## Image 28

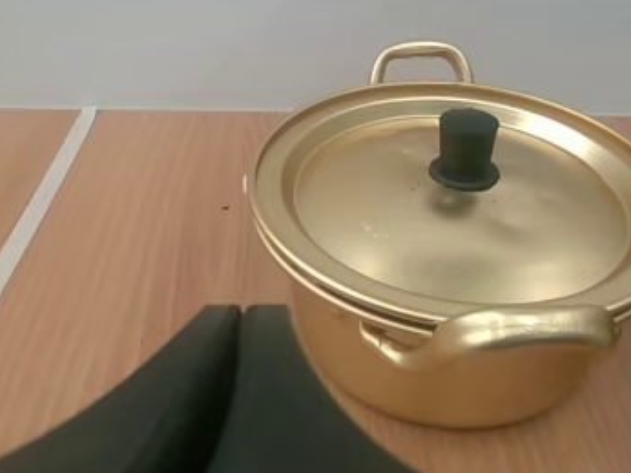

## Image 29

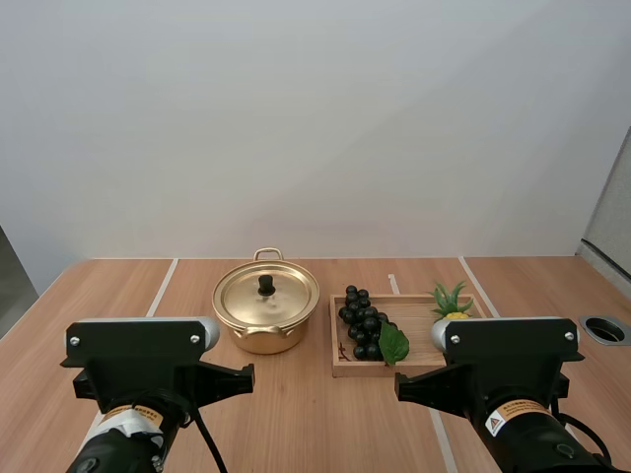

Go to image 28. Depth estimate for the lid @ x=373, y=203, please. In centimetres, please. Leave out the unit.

27.5

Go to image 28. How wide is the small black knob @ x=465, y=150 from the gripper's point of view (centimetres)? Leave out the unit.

2.1

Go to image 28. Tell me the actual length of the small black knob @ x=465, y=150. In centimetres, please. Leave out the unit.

3.3

